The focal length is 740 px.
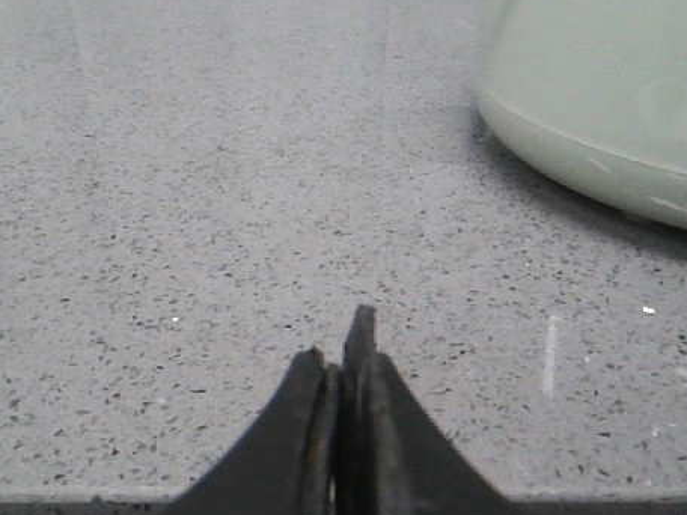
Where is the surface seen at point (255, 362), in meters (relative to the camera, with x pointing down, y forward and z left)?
(0.031, 0.220, 0.026)

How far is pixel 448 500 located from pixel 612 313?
0.635ft

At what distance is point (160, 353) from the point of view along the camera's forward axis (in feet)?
0.730

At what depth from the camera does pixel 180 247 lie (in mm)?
276

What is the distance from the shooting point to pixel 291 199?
0.313 metres

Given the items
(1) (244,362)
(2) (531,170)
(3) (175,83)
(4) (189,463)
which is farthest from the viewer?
(3) (175,83)

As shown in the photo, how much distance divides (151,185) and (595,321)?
0.190 metres

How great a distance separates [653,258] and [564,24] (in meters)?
0.094

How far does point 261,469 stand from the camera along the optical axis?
7.7 cm

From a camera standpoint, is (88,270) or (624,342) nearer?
(624,342)

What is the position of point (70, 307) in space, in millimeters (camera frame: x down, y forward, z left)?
(16, 241, 88)

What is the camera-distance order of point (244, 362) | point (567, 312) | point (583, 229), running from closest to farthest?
1. point (244, 362)
2. point (567, 312)
3. point (583, 229)

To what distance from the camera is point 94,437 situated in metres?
0.193

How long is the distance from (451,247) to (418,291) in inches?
1.36

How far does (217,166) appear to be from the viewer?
33.9 centimetres

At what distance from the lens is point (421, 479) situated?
0.244 ft

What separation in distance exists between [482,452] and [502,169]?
18.4cm

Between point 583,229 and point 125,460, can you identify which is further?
point 583,229

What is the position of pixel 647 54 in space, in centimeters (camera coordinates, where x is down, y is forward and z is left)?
(-7.0, 25.4, -10.5)

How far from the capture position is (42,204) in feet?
0.991

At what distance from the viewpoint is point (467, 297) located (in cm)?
25.3

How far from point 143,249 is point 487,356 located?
13.1 cm

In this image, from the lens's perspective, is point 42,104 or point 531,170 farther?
point 42,104
